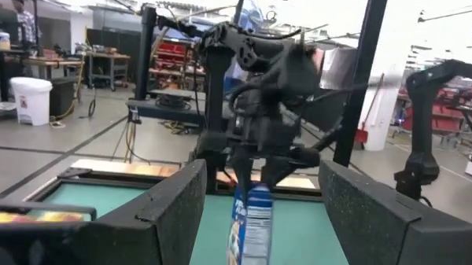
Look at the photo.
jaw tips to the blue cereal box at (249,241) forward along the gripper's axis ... 16 centimetres
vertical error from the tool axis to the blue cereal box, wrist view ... 20 centimetres down
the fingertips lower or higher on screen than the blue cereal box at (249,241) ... higher
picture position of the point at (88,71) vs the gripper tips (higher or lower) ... higher
